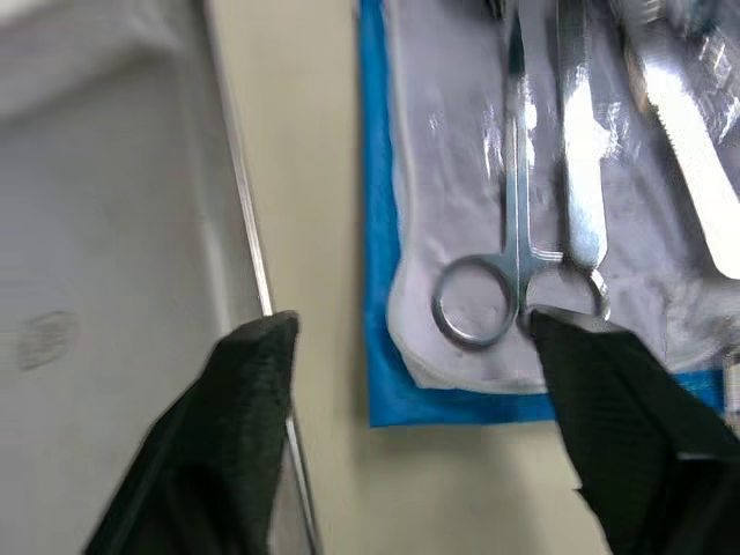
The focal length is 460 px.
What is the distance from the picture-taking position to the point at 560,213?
13.7 centimetres

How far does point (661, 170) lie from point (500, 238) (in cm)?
5.1

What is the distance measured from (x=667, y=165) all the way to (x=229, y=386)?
13.7 centimetres

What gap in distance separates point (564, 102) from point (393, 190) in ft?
0.20

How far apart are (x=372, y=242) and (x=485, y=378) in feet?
0.18

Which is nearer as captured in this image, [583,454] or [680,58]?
[583,454]

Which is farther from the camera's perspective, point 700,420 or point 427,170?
point 427,170

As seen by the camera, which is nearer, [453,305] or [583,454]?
[583,454]

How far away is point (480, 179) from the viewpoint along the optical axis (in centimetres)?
14.8

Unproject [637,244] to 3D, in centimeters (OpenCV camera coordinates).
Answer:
(7.6, -0.9, 13.0)

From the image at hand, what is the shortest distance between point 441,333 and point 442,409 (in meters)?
0.02

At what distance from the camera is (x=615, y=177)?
0.448 ft

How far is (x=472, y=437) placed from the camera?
125 mm

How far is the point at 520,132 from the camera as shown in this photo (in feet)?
0.49

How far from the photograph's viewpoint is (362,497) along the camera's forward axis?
0.13m

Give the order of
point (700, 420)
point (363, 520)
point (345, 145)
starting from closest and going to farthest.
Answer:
point (700, 420)
point (363, 520)
point (345, 145)

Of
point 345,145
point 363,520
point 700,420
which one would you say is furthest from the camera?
point 345,145

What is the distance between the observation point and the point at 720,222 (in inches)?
4.91

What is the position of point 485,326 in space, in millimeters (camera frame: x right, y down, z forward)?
(33, 15, 132)

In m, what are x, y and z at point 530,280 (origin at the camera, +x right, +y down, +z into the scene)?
(0.046, 0.001, 0.132)

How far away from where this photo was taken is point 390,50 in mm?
178

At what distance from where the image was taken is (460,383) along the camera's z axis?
0.404ft
